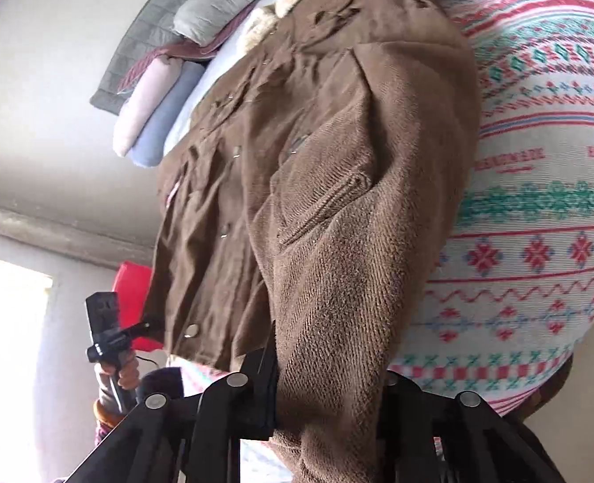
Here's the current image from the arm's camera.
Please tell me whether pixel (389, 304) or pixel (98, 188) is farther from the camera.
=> pixel (98, 188)
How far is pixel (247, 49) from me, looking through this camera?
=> about 46.6cm
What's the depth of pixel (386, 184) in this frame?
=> about 8.4cm
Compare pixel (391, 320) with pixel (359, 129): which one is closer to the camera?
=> pixel (391, 320)
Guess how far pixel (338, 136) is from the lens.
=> about 10.4cm
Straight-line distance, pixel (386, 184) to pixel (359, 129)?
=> about 2.8cm
